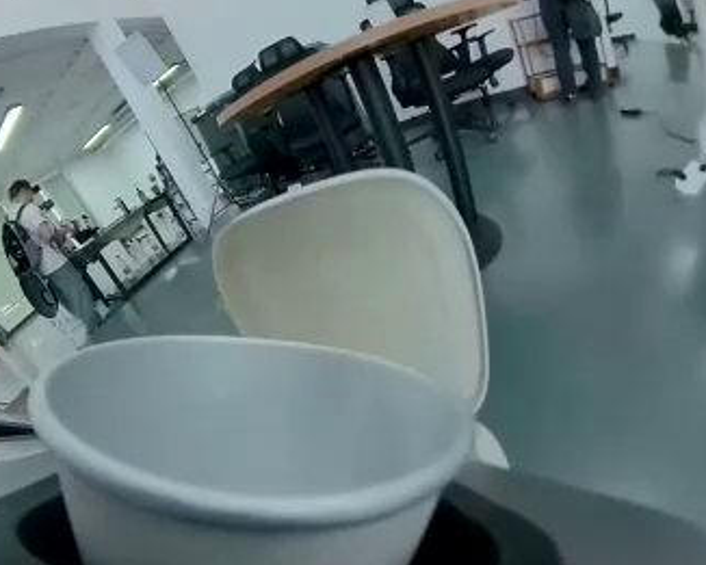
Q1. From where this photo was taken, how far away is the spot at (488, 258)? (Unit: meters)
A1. Roughly 1.12 m.

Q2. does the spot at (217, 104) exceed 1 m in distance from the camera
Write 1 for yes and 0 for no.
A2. 1

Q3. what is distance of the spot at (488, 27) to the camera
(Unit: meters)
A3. Roughly 2.33 m.

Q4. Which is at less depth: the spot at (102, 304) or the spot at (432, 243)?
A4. The spot at (432, 243).

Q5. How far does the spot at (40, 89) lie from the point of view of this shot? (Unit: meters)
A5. Roughly 2.43 m.

